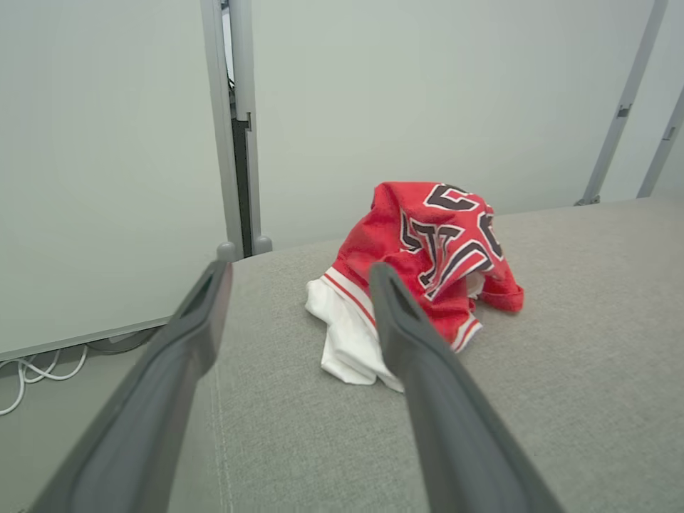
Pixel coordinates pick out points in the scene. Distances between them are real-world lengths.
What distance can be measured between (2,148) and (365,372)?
0.631 meters

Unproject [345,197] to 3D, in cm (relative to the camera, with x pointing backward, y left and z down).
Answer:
(-79.7, -0.6, -13.6)

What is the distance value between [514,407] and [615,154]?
1183mm

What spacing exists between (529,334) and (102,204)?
0.665 meters

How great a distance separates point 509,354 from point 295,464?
20.2cm

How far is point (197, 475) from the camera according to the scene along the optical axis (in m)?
0.253

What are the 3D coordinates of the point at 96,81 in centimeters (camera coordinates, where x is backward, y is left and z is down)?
(-48.9, 38.0, -27.3)

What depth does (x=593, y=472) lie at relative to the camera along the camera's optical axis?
232mm

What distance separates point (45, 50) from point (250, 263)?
1.431ft

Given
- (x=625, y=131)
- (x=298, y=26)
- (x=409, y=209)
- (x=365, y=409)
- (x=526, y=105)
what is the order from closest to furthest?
(x=365, y=409) < (x=409, y=209) < (x=298, y=26) < (x=526, y=105) < (x=625, y=131)

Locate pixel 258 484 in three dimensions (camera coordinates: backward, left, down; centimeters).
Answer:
(-22.4, 5.5, 15.1)

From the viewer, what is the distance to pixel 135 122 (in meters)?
0.539

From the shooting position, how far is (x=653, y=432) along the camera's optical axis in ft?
0.852

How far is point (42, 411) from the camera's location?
594 millimetres

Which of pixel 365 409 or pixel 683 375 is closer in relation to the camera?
pixel 365 409

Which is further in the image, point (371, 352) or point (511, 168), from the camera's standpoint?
point (511, 168)

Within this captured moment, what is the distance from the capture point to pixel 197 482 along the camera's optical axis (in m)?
0.251

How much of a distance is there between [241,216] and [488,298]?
0.521 metres

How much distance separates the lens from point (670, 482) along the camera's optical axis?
22.9 centimetres

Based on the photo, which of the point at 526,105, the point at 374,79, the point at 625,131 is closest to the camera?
the point at 374,79

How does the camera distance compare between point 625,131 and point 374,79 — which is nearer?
point 374,79

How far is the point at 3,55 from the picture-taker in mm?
421

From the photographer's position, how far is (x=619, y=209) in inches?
25.99
